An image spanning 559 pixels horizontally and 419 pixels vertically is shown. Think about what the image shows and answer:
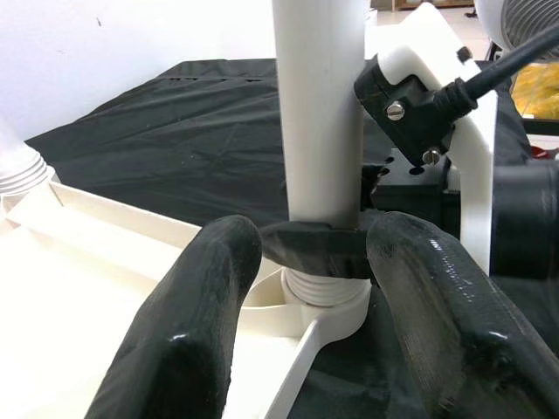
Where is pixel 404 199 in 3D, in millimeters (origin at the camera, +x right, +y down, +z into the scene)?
(48, -4, 140)

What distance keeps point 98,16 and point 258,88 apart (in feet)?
0.876

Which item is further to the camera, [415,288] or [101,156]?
[101,156]

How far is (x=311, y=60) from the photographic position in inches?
5.24

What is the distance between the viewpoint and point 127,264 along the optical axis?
0.845ft

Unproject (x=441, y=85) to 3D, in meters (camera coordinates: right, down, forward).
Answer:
(0.049, -0.038, 0.109)

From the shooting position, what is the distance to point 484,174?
11.6 cm

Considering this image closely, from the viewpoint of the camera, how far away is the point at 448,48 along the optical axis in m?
0.118

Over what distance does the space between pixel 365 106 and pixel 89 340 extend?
215 millimetres

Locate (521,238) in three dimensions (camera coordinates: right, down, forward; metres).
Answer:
(0.083, 0.010, 0.123)

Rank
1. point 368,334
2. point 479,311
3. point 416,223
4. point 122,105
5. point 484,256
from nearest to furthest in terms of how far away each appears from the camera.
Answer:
point 479,311 < point 416,223 < point 484,256 < point 368,334 < point 122,105

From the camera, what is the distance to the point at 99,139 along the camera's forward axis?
0.506 metres

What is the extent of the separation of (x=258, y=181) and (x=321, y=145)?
0.198 meters

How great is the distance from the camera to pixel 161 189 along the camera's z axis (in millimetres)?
357

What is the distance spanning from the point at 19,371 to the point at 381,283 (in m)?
0.231

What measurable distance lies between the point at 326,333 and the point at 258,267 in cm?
11.7

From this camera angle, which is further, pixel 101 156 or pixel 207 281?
pixel 101 156

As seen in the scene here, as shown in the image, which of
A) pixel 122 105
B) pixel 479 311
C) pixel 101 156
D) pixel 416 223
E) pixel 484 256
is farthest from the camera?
pixel 122 105

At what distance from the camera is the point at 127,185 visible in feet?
1.233

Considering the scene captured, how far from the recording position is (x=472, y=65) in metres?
0.124

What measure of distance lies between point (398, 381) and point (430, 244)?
144 mm

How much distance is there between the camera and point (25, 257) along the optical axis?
0.274 m
